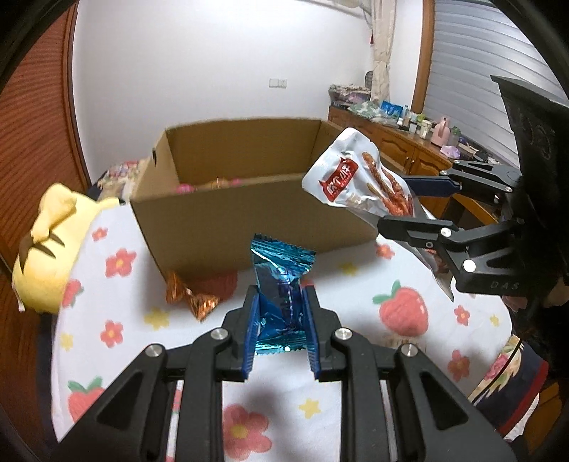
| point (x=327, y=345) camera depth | 7.6 centimeters |
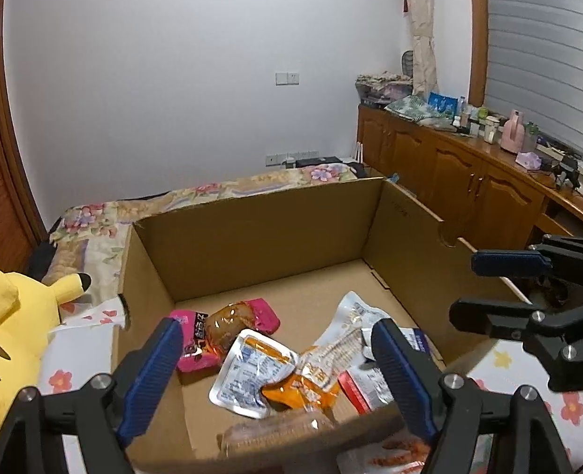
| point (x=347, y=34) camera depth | 173.9 centimeters |
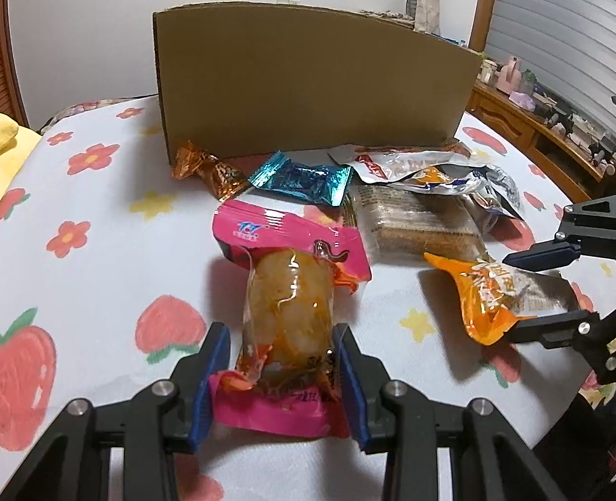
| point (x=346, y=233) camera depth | 14.7 centimeters |
